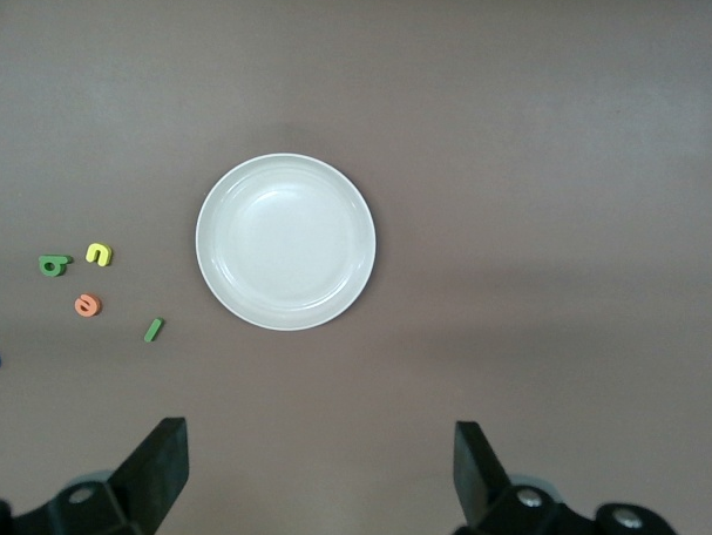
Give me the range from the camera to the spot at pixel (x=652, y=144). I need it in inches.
I'd estimate 20.4 in.
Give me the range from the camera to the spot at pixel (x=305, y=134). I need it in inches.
I'd estimate 19.9 in.
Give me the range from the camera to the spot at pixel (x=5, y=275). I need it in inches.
I'd estimate 20.7 in.
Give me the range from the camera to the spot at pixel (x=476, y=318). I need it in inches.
I'd estimate 21.7 in.
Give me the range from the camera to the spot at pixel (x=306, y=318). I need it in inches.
I'd estimate 20.9 in.
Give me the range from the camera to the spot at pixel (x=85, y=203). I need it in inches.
I'd estimate 20.2 in.
